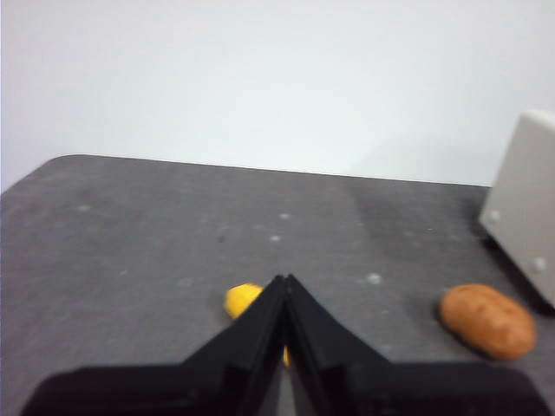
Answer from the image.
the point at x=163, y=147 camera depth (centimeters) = 77.0
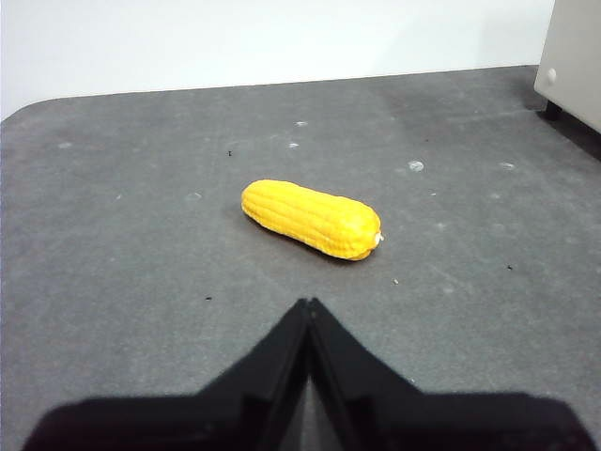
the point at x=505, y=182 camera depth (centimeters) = 41.4
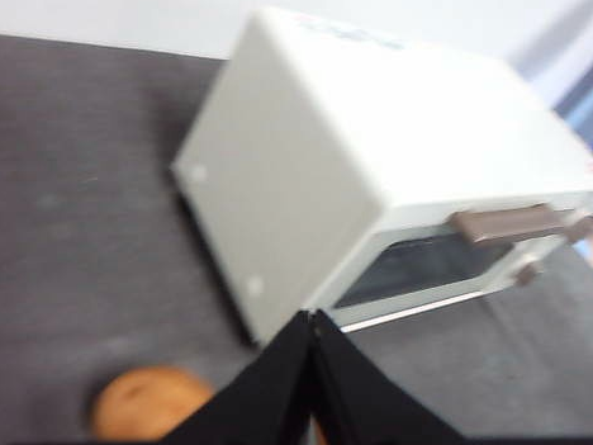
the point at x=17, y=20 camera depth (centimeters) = 58.2
